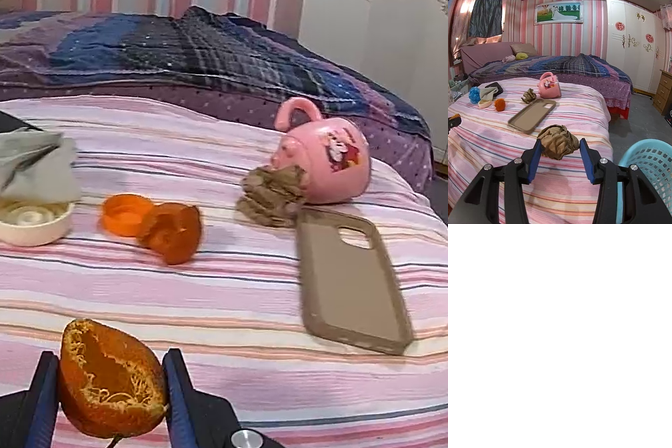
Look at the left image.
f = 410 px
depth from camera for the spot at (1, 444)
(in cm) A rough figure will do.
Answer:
about 6cm
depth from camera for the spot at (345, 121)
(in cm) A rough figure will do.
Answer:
about 37cm
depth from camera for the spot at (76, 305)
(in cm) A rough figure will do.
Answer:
about 21cm
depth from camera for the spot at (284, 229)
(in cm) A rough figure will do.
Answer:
about 33cm
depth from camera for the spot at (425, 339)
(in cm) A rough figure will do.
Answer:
about 25cm
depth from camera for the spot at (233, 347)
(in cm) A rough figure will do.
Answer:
about 21cm
